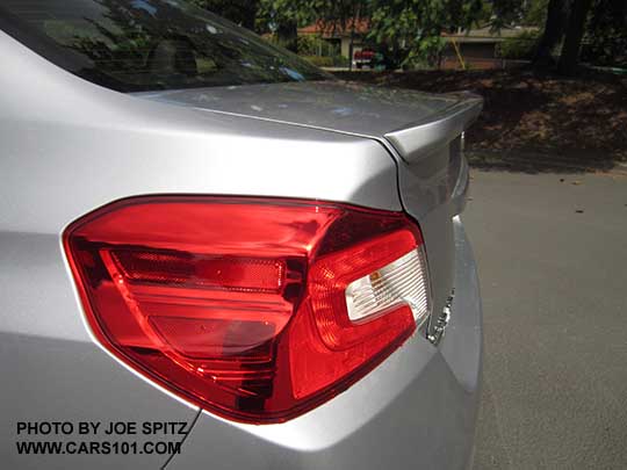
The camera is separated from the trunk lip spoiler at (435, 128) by 1.6 metres.
